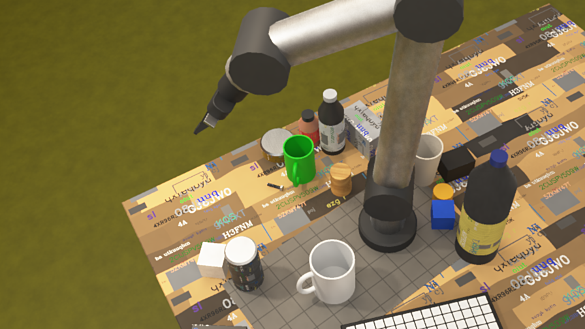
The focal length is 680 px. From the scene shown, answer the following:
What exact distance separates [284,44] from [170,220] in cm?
65.1

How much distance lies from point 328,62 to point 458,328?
5.804ft

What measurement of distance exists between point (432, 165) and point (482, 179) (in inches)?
9.76

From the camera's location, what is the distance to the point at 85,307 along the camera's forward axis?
2.290 m

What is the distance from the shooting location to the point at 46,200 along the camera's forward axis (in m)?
2.579

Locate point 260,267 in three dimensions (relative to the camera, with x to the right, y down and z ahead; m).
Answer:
(-0.065, 0.208, 1.369)

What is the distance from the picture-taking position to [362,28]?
97.6 centimetres

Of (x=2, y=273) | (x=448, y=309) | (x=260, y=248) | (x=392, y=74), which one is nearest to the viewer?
(x=392, y=74)

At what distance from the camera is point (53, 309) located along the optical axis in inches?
90.45

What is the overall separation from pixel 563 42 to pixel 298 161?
80.7 cm

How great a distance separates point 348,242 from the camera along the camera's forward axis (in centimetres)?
145.8

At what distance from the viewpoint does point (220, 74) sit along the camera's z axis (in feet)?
9.557

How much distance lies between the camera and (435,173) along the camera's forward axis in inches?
59.29

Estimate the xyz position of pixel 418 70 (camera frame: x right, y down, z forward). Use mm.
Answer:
(192, -143, 1031)

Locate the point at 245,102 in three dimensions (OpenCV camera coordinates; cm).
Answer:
(-19.3, -25.5, 279.9)

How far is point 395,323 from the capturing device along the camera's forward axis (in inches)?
52.04

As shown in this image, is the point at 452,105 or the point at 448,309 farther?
the point at 452,105

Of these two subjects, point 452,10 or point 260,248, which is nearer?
point 452,10

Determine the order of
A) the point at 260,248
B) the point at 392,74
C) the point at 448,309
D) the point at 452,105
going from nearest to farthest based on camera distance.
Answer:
1. the point at 392,74
2. the point at 448,309
3. the point at 260,248
4. the point at 452,105

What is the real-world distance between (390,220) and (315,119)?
34.2 centimetres

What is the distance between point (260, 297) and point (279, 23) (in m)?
0.608

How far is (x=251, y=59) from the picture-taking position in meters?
1.025
